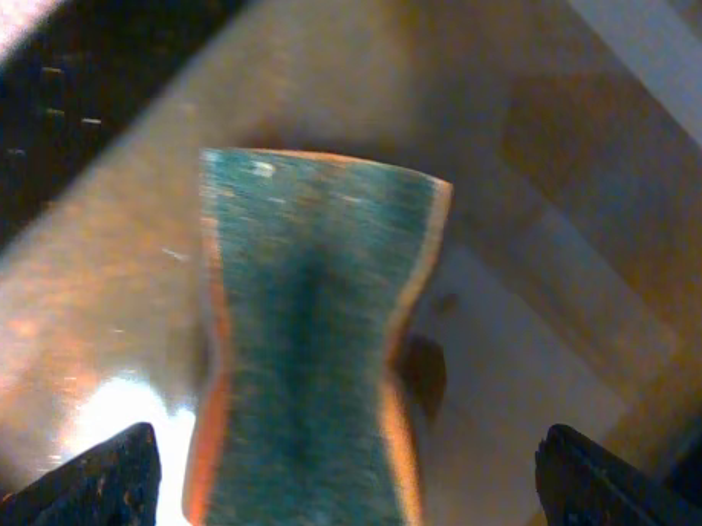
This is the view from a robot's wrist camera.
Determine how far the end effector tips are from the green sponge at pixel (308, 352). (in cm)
About 2.1 cm.

